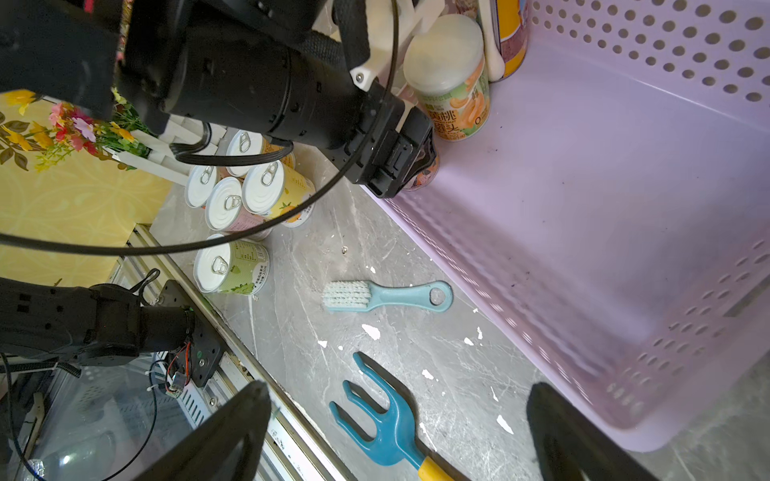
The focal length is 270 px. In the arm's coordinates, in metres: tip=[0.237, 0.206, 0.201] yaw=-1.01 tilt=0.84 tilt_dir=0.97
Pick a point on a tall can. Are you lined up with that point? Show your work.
Tall can: at (510, 42)
Spot straight below the gripper: (474, 353)
Offset right in the picture ≈ 0.065 m
Offset up in the picture ≈ 0.279 m
Picture right, in the arm's axes = (cos(yaw), sin(yaw)) = (cos(-1.01), sin(-1.01)) = (0.532, -0.847)
Picture up, in the arm's axes = (-sin(yaw), cos(yaw)) = (0.847, 0.532)
Move = offset right × picture right + offset up × picture up = 0.065 × (0.532, -0.847) + 0.279 × (0.847, 0.532) = (0.271, 0.093) m
New position = tip + move = (0.237, 0.206) + (0.271, 0.093) = (0.508, 0.299) m
Length of the move = √(0.271² + 0.093²) = 0.287 m
Lined up (within 0.02 m)? 0.287 ≥ 0.02, so no
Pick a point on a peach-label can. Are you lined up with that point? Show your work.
Peach-label can: at (454, 95)
Spot straight below the gripper: (474, 353)
Offset right in the picture ≈ 0.009 m, after correcting for the viewing angle (in raw pixels, the point is left of the landing spot)
Offset up in the picture ≈ 0.217 m
Picture right, in the arm's axes = (cos(yaw), sin(yaw)) = (cos(-1.01), sin(-1.01)) = (0.532, -0.847)
Picture up, in the arm's axes = (-sin(yaw), cos(yaw)) = (0.847, 0.532)
Move = offset right × picture right + offset up × picture up = 0.009 × (0.532, -0.847) + 0.217 × (0.847, 0.532) = (0.189, 0.108) m
New position = tip + move = (0.237, 0.206) + (0.189, 0.108) = (0.426, 0.314) m
Length of the move = √(0.189² + 0.108²) = 0.218 m
Lined up (within 0.02 m)? 0.218 ≥ 0.02, so no
